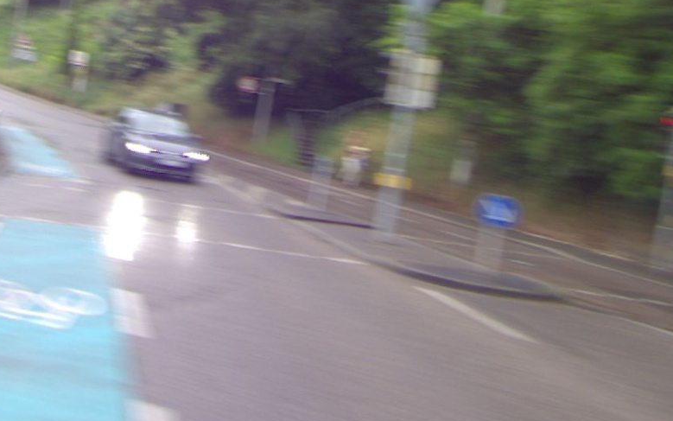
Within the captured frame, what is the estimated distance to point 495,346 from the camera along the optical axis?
26.5 ft

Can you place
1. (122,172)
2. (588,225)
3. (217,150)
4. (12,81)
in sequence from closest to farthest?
(122,172) < (588,225) < (217,150) < (12,81)

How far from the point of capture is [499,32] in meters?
25.7

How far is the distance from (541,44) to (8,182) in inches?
657

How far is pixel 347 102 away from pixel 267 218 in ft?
78.9

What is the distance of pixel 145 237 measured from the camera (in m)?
10.9

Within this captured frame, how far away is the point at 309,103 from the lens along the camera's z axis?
38216 millimetres

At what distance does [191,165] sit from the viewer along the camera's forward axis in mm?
19052

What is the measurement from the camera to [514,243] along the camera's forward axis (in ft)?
67.5

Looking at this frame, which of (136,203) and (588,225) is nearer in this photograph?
(136,203)

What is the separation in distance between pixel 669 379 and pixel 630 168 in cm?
1418

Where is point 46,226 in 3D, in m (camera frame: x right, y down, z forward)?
(-3.61, 0.22, 10.29)

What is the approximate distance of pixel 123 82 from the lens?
5083 cm

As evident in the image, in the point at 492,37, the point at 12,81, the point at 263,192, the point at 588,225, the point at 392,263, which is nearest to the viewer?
the point at 392,263

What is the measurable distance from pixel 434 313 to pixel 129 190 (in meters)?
8.25

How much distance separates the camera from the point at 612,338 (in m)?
9.66

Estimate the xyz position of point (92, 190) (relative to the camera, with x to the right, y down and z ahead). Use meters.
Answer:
(-4.34, -0.31, 14.79)

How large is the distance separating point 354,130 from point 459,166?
17.5ft

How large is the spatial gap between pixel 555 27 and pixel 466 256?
10793 mm

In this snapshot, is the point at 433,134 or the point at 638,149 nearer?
the point at 638,149

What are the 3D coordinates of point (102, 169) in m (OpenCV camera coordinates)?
(-5.26, -0.86, 18.69)

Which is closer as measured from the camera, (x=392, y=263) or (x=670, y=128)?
(x=392, y=263)

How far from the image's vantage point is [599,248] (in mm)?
21788
